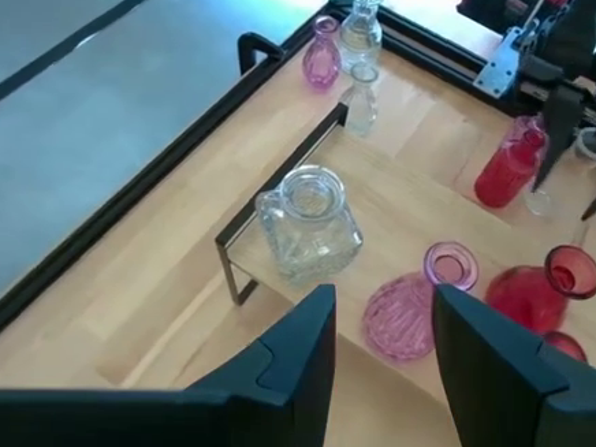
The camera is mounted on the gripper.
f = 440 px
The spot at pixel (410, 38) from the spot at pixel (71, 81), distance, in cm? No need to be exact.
about 143 cm
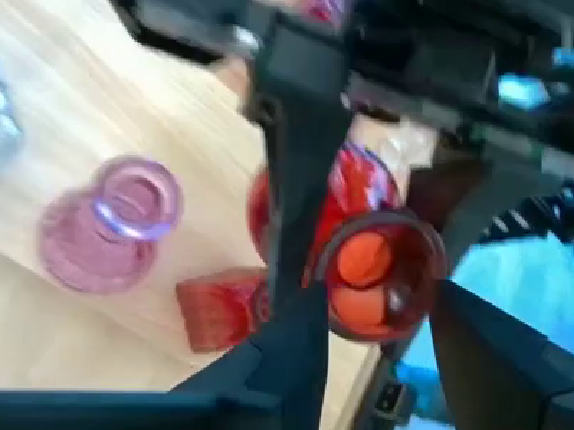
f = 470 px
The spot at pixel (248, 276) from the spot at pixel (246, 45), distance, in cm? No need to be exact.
about 20 cm
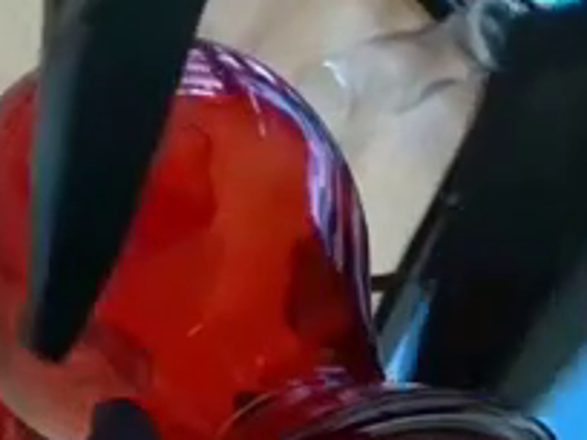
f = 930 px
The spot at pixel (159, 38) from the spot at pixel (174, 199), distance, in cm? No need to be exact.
about 2 cm
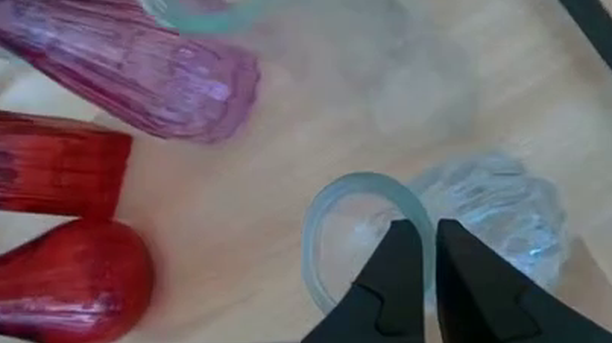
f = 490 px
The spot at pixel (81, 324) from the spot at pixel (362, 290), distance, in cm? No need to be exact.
about 23 cm
